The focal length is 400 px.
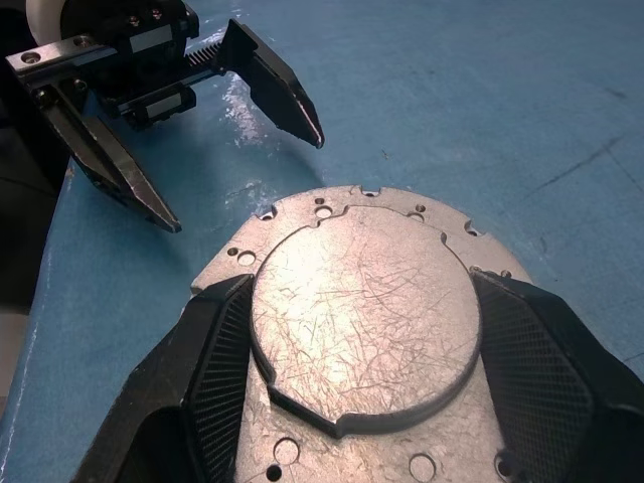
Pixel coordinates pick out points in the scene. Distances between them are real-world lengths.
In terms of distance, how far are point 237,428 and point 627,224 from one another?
0.617 feet

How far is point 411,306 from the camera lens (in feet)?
0.316

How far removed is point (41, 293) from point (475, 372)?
0.548ft

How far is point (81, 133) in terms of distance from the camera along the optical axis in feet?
0.490

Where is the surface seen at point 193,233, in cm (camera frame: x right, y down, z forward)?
(-5.5, -0.3, 18.1)

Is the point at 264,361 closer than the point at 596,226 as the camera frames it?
Yes

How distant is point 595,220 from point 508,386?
135 millimetres

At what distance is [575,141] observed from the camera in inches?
8.40

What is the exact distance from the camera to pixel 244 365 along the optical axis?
89mm

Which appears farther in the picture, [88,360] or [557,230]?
[557,230]

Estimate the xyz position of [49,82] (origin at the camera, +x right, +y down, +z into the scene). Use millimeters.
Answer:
(-100, -60, 149)

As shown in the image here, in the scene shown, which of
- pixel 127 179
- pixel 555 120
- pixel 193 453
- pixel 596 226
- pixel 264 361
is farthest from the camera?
pixel 555 120

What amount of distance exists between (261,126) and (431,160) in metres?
0.099

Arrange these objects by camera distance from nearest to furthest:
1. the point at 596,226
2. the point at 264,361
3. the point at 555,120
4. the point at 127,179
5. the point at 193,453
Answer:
1. the point at 193,453
2. the point at 264,361
3. the point at 127,179
4. the point at 596,226
5. the point at 555,120

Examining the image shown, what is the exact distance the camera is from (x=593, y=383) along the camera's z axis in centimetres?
6.1

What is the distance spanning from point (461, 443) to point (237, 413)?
4.7 centimetres

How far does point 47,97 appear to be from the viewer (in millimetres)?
149

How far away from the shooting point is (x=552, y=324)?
0.238 ft

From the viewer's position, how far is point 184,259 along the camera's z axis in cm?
17.2

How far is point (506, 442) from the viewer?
0.266ft

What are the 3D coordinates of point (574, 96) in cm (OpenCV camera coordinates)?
(16.0, -8.9, 24.0)

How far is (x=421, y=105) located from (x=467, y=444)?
0.673 ft

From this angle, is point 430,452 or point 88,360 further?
point 88,360
